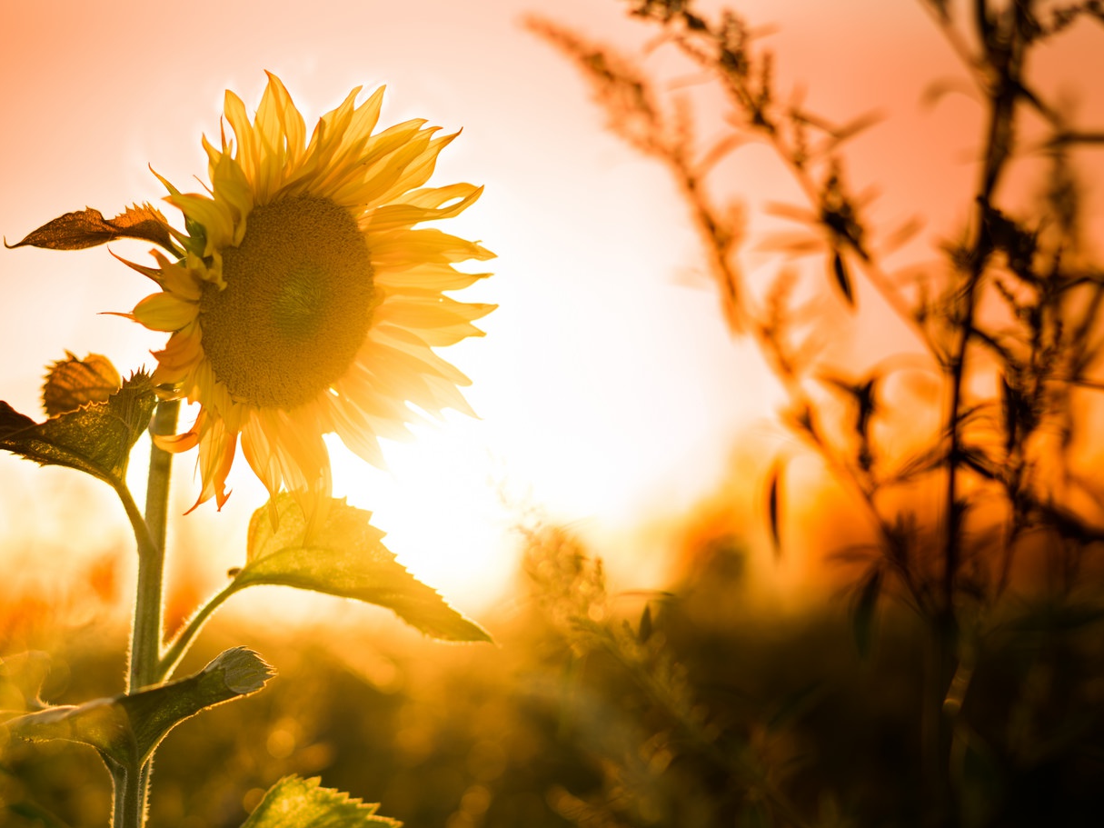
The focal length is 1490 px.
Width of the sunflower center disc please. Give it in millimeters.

84 millimetres

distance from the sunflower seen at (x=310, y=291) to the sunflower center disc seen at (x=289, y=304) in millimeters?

12 millimetres

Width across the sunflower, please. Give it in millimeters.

161 millimetres

